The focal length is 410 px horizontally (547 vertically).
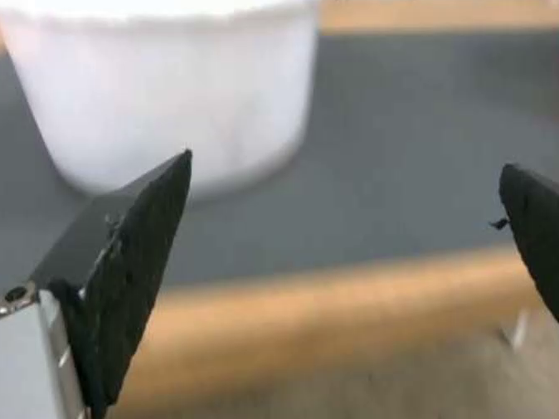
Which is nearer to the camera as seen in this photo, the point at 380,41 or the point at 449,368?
the point at 380,41

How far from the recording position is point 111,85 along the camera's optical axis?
222 mm

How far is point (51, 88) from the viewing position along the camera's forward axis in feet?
0.773

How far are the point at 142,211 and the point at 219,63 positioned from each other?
0.138m

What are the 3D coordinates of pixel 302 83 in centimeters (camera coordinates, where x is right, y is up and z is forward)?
(1.7, 6.8, 29.0)

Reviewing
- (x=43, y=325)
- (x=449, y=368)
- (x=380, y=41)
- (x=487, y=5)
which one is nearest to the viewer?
(x=43, y=325)

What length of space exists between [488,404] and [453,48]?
832 mm

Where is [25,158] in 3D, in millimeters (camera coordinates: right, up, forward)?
(-177, 27, 293)

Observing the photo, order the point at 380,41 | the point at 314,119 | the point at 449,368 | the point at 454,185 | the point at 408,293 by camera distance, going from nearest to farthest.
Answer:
the point at 408,293 < the point at 454,185 < the point at 314,119 < the point at 380,41 < the point at 449,368

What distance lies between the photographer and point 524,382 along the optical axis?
3.524ft

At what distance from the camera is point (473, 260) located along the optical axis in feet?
0.702

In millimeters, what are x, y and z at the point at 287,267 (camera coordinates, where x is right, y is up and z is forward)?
(4, -23, 213)

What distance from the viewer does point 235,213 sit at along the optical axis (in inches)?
9.65

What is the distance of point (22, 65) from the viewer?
9.45 inches

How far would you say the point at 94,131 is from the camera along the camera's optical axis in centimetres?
23.9

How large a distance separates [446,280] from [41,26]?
0.233 m

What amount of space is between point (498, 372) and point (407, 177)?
1.049m

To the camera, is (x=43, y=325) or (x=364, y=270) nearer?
(x=43, y=325)

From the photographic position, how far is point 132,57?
213mm

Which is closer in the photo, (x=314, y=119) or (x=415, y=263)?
(x=415, y=263)

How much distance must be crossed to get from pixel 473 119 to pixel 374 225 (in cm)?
16.4

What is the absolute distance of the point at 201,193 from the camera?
0.260 meters

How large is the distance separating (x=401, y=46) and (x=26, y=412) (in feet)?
1.644
